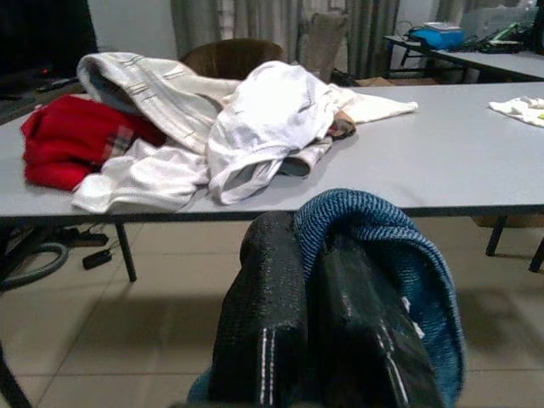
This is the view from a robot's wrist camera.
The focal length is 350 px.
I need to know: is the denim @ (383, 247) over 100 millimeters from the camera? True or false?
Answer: false
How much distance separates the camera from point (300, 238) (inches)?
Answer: Point (300, 238) sits about 2.9 inches away.
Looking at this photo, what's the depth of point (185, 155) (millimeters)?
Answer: About 456 millimeters.
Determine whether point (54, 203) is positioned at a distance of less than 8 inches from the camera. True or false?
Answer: false
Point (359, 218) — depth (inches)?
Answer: Estimated at 3.0 inches.
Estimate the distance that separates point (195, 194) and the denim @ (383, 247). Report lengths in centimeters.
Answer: 37.0 centimeters or so.
